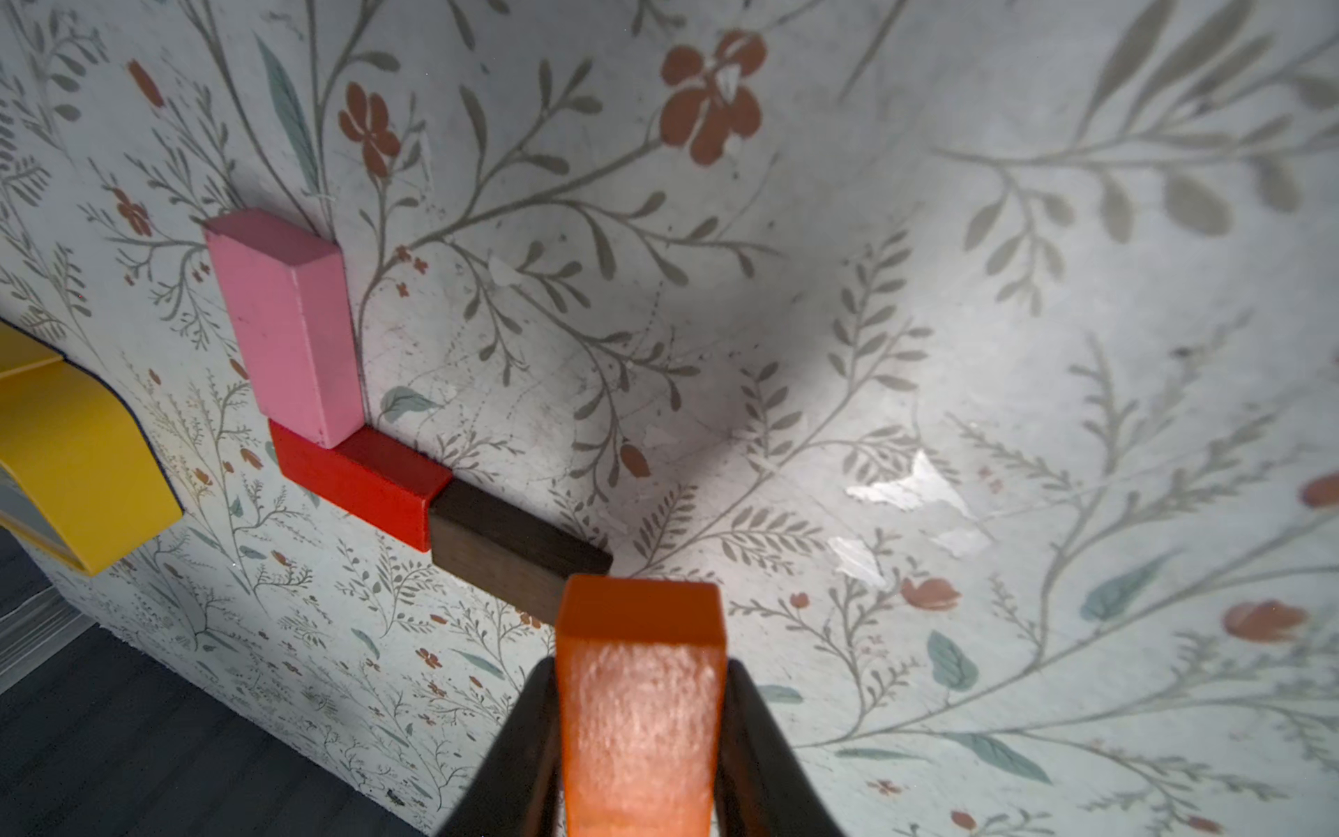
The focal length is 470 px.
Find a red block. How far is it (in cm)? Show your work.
Location: (369, 475)
Endpoints: (270, 421), (428, 506)
Span in pixels = √((428 − 270)² + (506 − 421)²) = 179 px
Physical span ≈ 5.9 cm
Distance from the camera = focal length × physical span / span in pixels = 470 × 5.9 / 179 = 15.5 cm
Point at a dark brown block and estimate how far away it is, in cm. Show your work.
Location: (495, 545)
Endpoints: (491, 594), (531, 515)
Span in pixels = √((531 − 491)² + (594 − 515)²) = 89 px
Physical span ≈ 3.0 cm
Distance from the camera = focal length × physical span / span in pixels = 470 × 3.0 / 89 = 15.8 cm
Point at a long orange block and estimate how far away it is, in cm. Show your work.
Location: (639, 632)
Endpoints: (560, 705), (721, 705)
Span in pixels = 721 − 560 = 161 px
Physical span ≈ 2.7 cm
Distance from the camera = focal length × physical span / span in pixels = 470 × 2.7 / 161 = 7.9 cm
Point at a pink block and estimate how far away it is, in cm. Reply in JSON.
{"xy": [276, 268], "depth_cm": 11.4}
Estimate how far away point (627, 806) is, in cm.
8.4
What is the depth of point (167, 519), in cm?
25.6
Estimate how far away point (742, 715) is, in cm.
7.5
